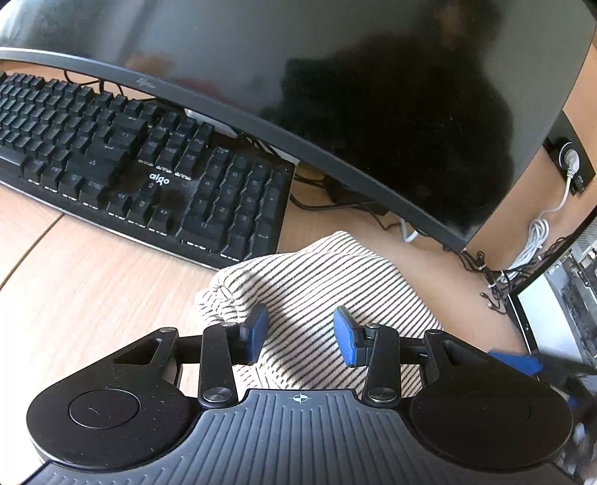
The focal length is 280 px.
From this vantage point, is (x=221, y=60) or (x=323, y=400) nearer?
(x=323, y=400)

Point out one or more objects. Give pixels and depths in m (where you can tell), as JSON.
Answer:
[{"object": "wooden desk", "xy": [93, 283], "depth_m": 0.149}, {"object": "open computer case", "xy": [571, 283]}, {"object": "black keyboard", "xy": [141, 175], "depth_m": 0.186}, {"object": "big curved monitor", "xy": [335, 93], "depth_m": 0.188}]

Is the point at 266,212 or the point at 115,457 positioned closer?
the point at 115,457

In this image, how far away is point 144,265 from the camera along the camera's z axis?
0.181 metres

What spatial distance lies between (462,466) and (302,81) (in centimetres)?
22.7

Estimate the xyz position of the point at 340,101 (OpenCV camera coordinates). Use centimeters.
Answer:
(3.2, -11.5, 19.2)

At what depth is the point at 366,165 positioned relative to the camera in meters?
0.224

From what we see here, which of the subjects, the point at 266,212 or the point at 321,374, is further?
the point at 266,212

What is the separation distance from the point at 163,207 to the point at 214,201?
4.1cm

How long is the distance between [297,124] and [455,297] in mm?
353

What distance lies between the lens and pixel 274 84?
18.5 centimetres

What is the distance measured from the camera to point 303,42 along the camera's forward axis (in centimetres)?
16.3

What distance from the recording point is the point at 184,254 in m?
0.190

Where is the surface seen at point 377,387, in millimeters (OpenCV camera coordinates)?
(21, 36, 66)

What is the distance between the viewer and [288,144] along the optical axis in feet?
0.710

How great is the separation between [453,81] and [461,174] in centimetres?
8.7

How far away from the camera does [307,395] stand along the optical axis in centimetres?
6.3

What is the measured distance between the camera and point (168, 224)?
185 millimetres
